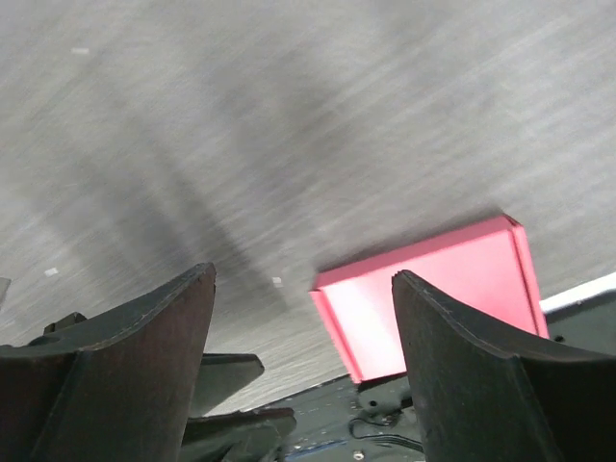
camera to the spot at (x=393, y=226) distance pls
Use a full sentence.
The spot at (x=393, y=226) appears at a camera distance of 9.6 in.
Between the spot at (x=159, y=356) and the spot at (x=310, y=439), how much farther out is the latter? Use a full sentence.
The spot at (x=310, y=439) is more remote from the camera than the spot at (x=159, y=356) by 9.1 in.
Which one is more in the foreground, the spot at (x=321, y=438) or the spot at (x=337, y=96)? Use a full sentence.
For the spot at (x=321, y=438) versus the spot at (x=337, y=96), closer to the camera is the spot at (x=337, y=96).
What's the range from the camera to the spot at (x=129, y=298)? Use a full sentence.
The spot at (x=129, y=298) lies at roughly 11.7 in from the camera.
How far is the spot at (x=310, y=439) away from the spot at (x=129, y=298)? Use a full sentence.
The vector from the spot at (x=310, y=439) to the spot at (x=129, y=298) has a length of 7.7 in.
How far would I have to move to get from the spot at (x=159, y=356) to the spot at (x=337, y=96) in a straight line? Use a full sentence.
The vector from the spot at (x=159, y=356) to the spot at (x=337, y=96) has a length of 6.9 in.
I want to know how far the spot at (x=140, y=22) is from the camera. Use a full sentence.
In this image, the depth of the spot at (x=140, y=22) is roughly 8.6 in.
